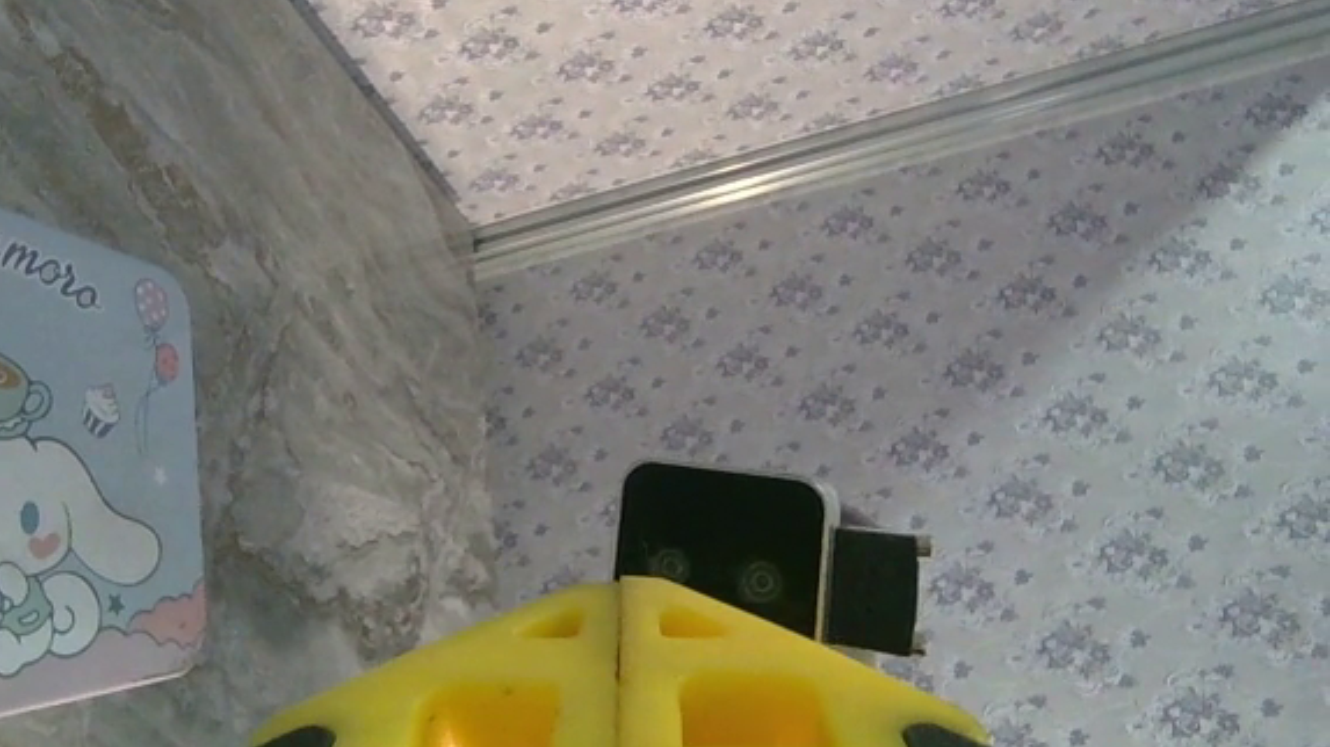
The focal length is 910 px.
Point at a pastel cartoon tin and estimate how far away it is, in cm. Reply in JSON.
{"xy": [8, 474], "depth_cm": 22.7}
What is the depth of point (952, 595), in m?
0.72
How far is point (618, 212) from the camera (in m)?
0.94
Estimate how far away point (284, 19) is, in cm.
61.3
